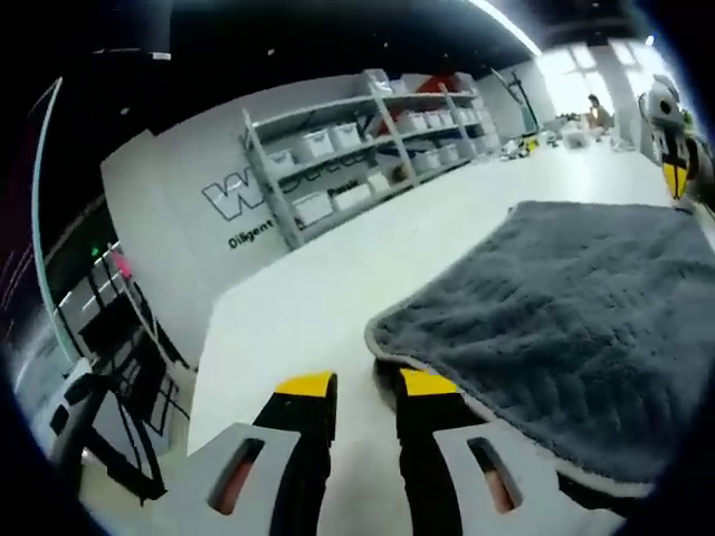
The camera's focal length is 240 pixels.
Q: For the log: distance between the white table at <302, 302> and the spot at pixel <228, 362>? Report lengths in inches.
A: It comes to 6.4 inches.
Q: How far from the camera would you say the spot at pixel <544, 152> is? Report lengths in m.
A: It's about 0.850 metres away.
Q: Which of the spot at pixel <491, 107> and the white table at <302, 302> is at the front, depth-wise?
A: The nearer one is the white table at <302, 302>.
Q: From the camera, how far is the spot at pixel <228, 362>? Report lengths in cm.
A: Roughly 29.5 centimetres.
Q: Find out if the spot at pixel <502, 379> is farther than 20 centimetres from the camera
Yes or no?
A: No.
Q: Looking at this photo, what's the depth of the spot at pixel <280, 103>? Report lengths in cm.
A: 230.2 centimetres from the camera.
